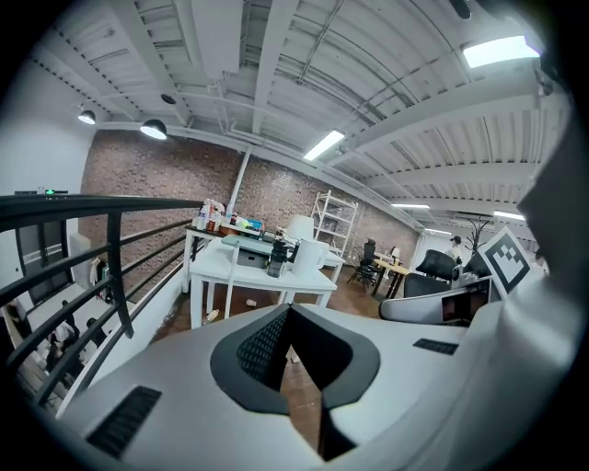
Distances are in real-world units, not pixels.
Straight-line distance, the spot at column 282, row 195 to the spot at column 211, row 292: 3.01 m.
Straight-line distance, the spot at column 329, row 214 to the spot at column 256, row 294: 2.66 m.
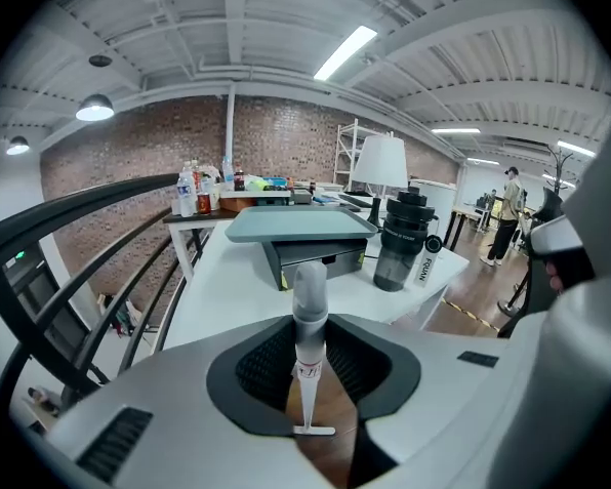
Straight-line distance, the spot at column 208, row 139 to the spot at column 255, row 304: 3.07 m.
Straight-line distance, the spot at column 439, row 267 to the spot at column 313, row 168: 3.13 m.
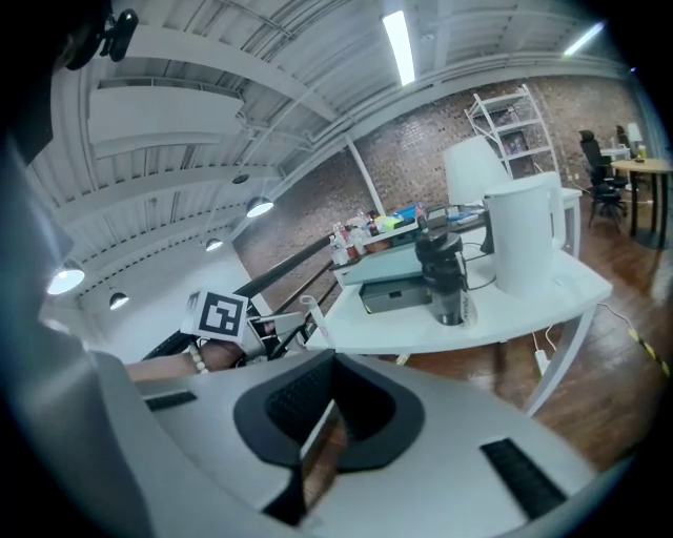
Straight-line distance, the spot at column 327, row 183 to the spot at column 417, row 146: 1.90 m.
Straight-line distance, the spot at column 416, row 132 to the spot at column 400, row 218: 2.53 m.
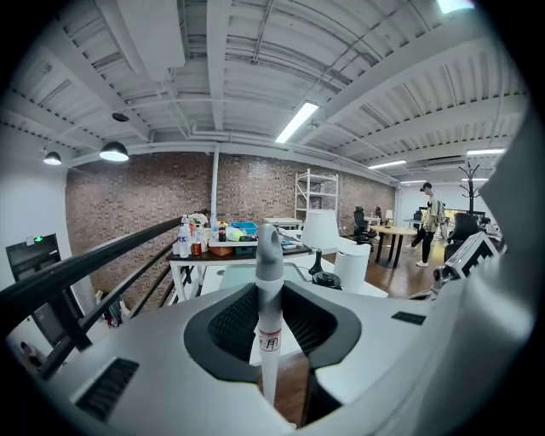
Straight-line distance, the spot at column 174, row 214 to the spot at column 185, row 255: 2.36 m.
Straight-line distance, the spot at column 331, row 171 to the spot at column 372, row 122: 2.08 m.
